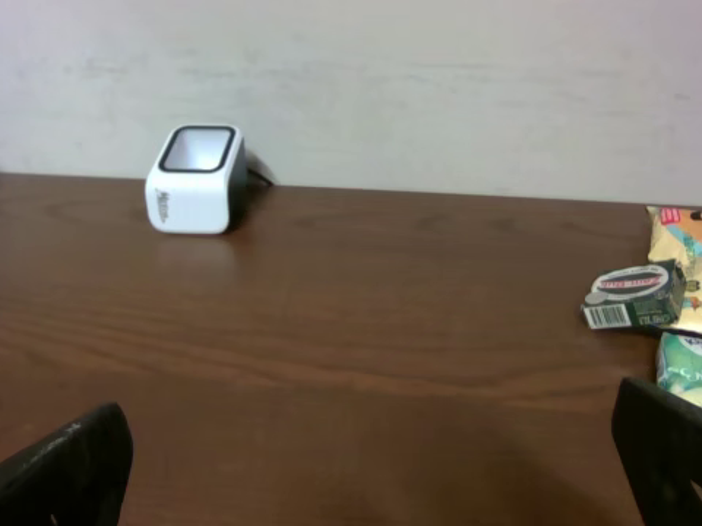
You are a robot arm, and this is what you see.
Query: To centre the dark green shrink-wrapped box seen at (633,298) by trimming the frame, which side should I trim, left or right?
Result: Left
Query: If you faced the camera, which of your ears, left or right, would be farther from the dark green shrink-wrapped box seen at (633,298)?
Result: Right
